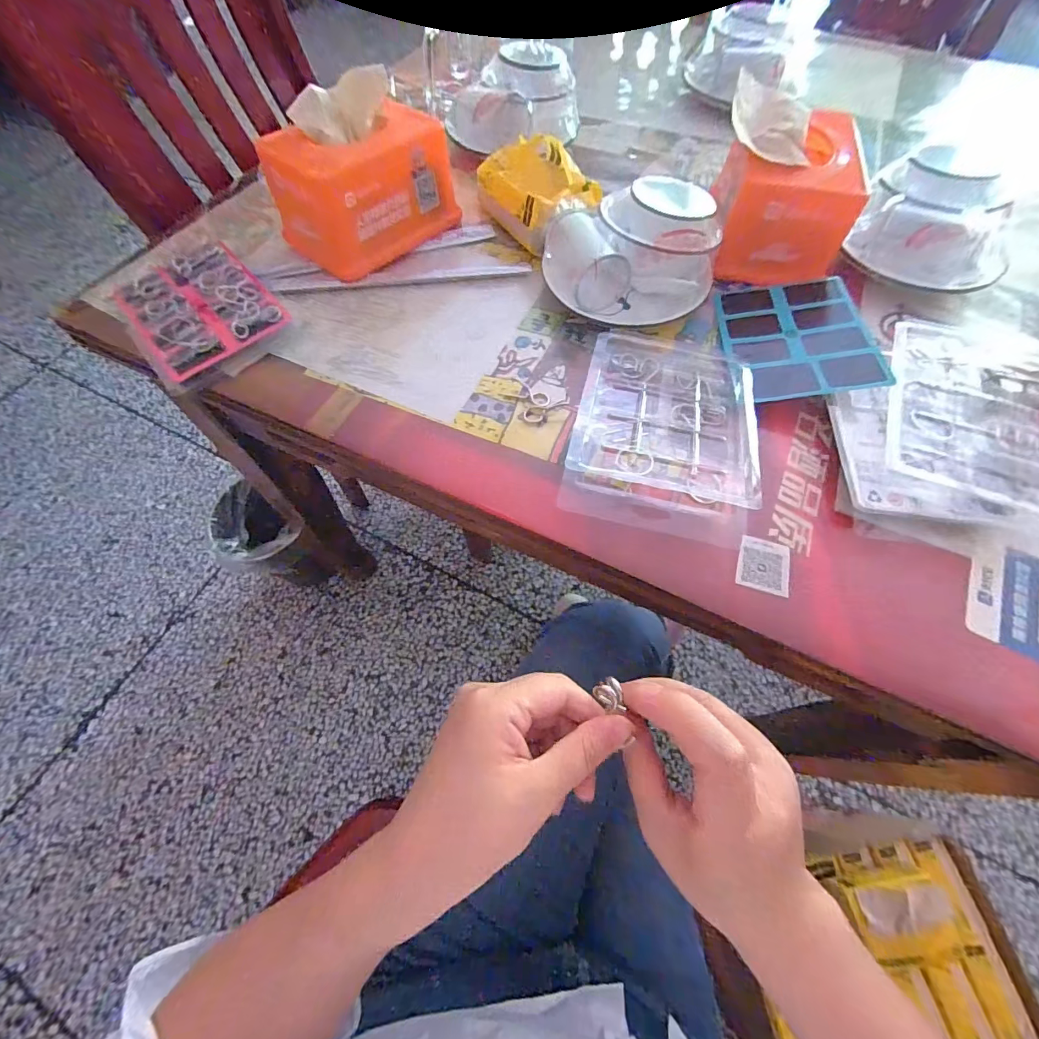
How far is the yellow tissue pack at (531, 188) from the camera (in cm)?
45.6
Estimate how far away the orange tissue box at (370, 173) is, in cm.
42.6
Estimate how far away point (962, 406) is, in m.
0.328
